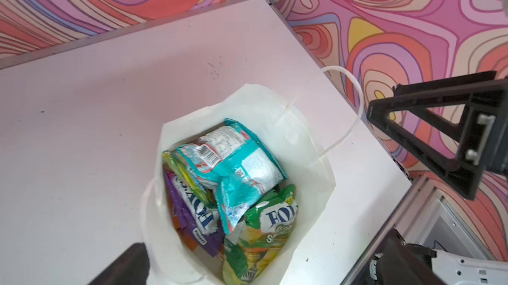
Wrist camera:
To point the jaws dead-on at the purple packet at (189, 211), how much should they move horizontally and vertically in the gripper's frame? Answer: You'd move 9.4 centimeters left and 16.2 centimeters down.
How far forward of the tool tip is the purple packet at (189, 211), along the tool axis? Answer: Still 17.7 centimeters.
